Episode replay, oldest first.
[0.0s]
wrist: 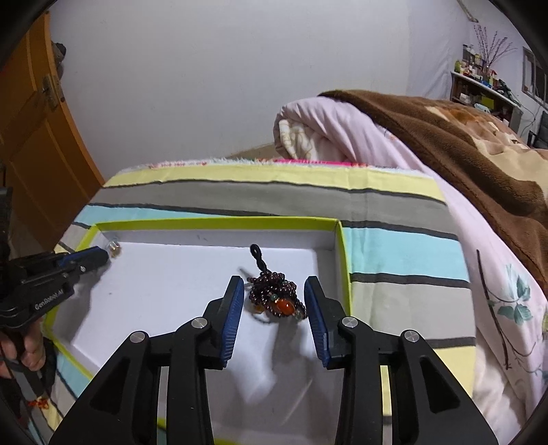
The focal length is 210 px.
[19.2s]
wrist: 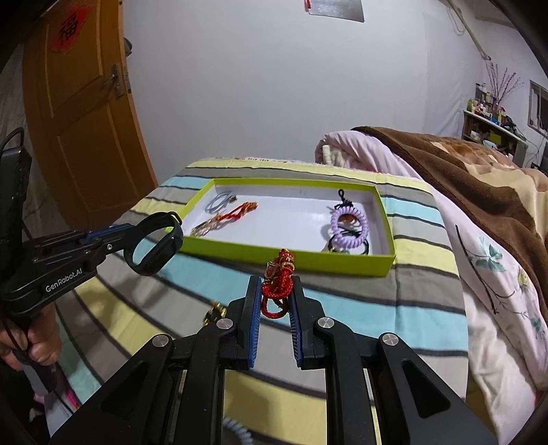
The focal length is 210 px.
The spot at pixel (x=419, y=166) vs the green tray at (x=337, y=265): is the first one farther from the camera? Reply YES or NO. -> YES
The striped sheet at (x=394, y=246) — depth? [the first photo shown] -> 15.6 cm
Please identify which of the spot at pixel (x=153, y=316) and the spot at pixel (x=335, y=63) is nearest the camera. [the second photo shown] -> The spot at pixel (x=153, y=316)
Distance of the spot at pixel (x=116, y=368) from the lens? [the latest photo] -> 14.0 cm
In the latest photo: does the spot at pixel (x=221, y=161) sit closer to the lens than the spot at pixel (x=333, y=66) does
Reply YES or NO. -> YES
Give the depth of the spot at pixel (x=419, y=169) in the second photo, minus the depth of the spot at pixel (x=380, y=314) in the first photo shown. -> 35.3 cm
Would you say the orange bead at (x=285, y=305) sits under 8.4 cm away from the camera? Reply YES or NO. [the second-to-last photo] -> NO
